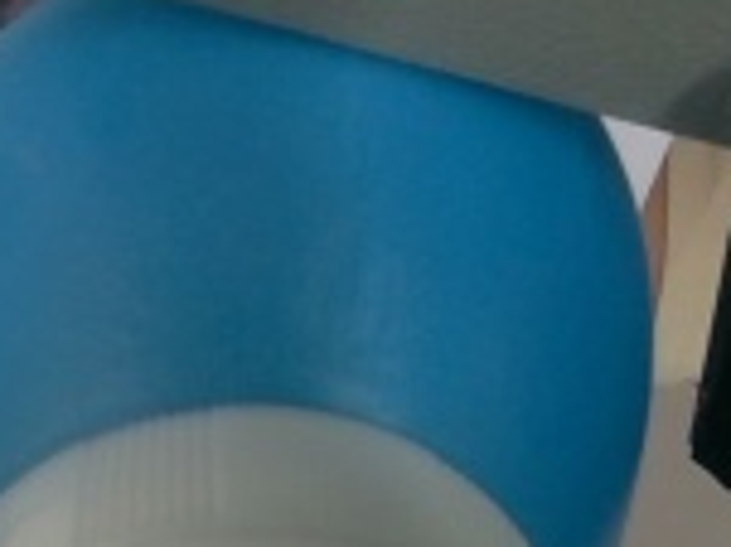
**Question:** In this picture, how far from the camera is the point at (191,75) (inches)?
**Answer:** 3.1in

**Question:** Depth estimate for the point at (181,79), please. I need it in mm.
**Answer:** 77mm

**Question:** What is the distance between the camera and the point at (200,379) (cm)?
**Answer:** 6.9cm

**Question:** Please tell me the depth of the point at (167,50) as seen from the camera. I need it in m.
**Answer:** 0.079m

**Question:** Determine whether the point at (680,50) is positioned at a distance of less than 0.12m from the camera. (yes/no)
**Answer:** yes

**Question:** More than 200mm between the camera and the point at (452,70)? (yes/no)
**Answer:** no

